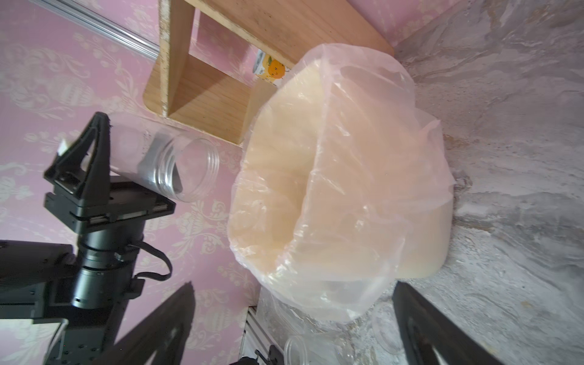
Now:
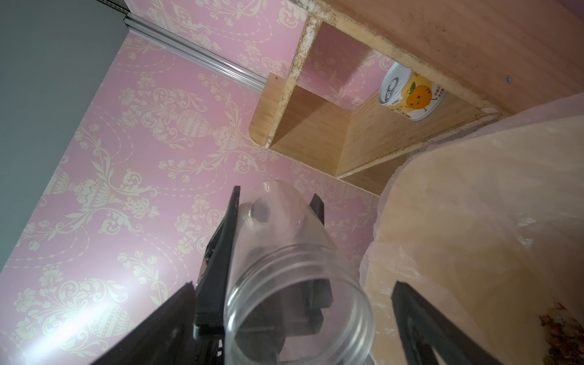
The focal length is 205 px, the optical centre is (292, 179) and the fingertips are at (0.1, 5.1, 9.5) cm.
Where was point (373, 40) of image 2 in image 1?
[213, 14]
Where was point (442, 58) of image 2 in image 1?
[268, 35]
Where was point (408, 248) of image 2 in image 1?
[263, 174]
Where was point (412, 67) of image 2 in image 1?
[248, 39]
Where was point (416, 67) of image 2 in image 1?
[251, 39]
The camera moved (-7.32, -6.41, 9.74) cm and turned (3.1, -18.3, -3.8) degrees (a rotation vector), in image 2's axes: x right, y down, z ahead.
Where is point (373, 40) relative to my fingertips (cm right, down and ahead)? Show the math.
Same point in image 1: (213, 14)
Lens distortion: small
Without the rotation = (213, 14) rotated by (-3.1, 18.3, 3.8) degrees = (293, 38)
Disparity in x = 293 - 373 = -80 px
Pixels from centre = 293 - 292 = 1 px
Depth = (focal length * move right - pixels from centre * move ahead) / disparity = (205 * (-7.32) - 1 * 9.74) / (-80) = (-1500.6 - 9.74) / (-80) = -1510.34 / (-80) = 18.9 cm
Right of the camera ≈ 7.4 cm
Down from the camera ≈ -11.9 cm
Offset = (right, down, depth) - fingertips = (7.4, -11.9, 18.9) - (0.1, 5.1, 9.5) = (7.3, -17.0, 9.4) cm
Between the fingers? no
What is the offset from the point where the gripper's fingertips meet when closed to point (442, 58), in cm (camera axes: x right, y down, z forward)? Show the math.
Same point in image 1: (268, 35)
Lens distortion: small
Without the rotation = (268, 35) rotated by (-3.1, 18.3, 3.8) degrees = (343, 49)
Disparity in x = 343 - 442 = -99 px
Pixels from centre = 343 - 292 = 51 px
Depth = (focal length * move right - pixels from centre * move ahead) / disparity = (205 * (-7.32) - 51 * 9.74) / (-99) = (-1500.6 - 496.74) / (-99) = -1997.34 / (-99) = 20.2 cm
Right of the camera ≈ 14.9 cm
Down from the camera ≈ -11.1 cm
Offset = (right, down, depth) - fingertips = (14.9, -11.1, 20.2) - (0.1, 5.1, 9.5) = (14.8, -16.2, 10.7) cm
Between the fingers? no
